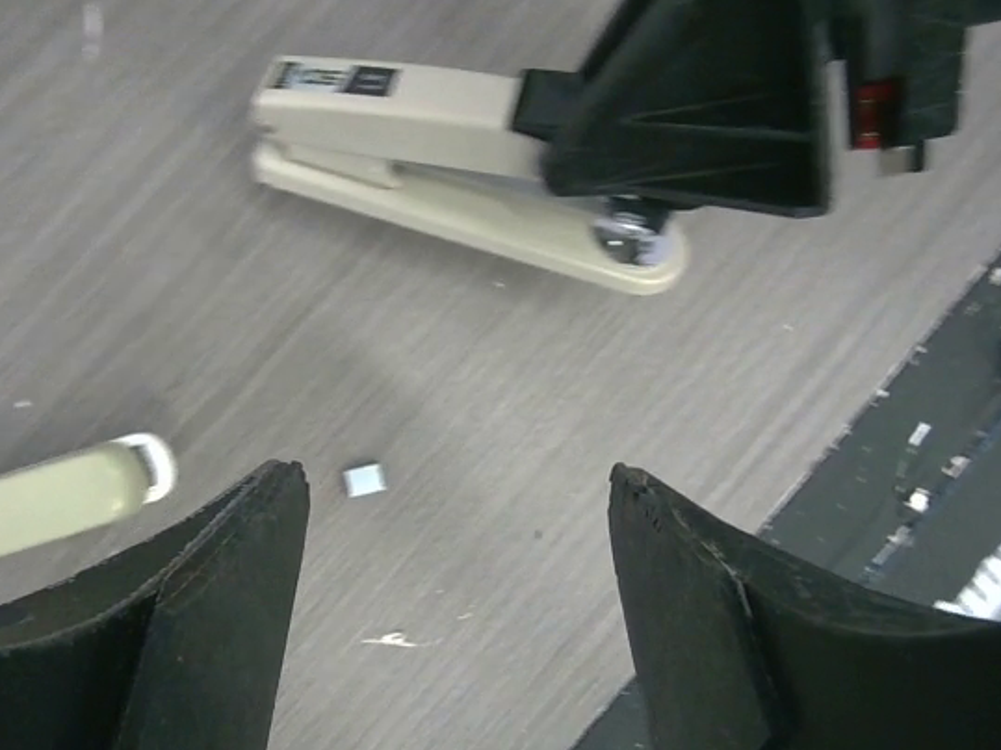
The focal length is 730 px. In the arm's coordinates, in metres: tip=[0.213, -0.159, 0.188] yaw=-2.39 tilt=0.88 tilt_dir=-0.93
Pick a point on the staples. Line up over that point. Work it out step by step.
Staples: at (363, 479)
Where the gripper would land: (401, 424)
Offset right in the picture ≈ -0.018 m
Offset up in the picture ≈ -0.023 m
Picture right, in the arm's axes = (cos(yaw), sin(yaw)) = (cos(-2.39), sin(-2.39)) = (-0.731, -0.683)
Picture up, in the arm's axes = (-sin(yaw), cos(yaw)) = (0.683, -0.731)
Move = offset right × picture right + offset up × picture up = -0.018 × (-0.731, -0.683) + (-0.023) × (0.683, -0.731) = (-0.003, 0.029) m
Target = tip + move = (0.213, -0.159) + (-0.003, 0.029) = (0.210, -0.130) m
Length of the move = √((-0.003)² + 0.029²) = 0.029 m
Already lined up (within 0.02 m)? 0.029 ≥ 0.02, so no
